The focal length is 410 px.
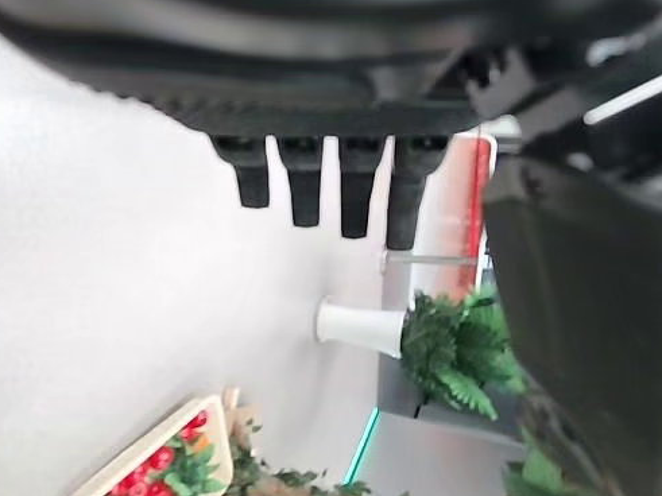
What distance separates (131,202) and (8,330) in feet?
1.138

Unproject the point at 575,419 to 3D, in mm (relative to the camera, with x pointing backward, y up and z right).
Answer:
(-79, -33, 48)

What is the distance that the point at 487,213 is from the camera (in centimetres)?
8.0

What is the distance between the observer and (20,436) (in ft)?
2.298

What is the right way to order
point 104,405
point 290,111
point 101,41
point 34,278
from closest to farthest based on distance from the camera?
1. point 101,41
2. point 290,111
3. point 34,278
4. point 104,405

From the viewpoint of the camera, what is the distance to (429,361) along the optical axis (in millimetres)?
1590

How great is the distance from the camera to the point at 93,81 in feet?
0.202

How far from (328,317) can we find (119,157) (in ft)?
4.102

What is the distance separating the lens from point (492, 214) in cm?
7.9

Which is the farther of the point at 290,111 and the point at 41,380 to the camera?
the point at 41,380

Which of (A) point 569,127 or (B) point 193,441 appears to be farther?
(B) point 193,441

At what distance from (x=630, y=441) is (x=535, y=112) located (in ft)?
0.195

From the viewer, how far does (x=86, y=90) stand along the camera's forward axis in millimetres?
792

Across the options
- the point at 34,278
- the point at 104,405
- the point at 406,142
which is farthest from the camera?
the point at 104,405

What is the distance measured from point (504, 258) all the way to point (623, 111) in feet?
0.099

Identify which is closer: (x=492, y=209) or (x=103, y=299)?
(x=492, y=209)

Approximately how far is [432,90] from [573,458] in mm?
80

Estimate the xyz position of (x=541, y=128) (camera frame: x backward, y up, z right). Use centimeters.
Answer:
(-6.6, 1.9, 3.3)

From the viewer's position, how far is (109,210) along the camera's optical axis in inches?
33.59

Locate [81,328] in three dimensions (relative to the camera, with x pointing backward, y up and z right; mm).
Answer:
(-806, -158, -492)

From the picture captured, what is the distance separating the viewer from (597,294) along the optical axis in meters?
0.067

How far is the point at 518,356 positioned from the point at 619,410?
0.065ft

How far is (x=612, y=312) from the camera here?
66 mm
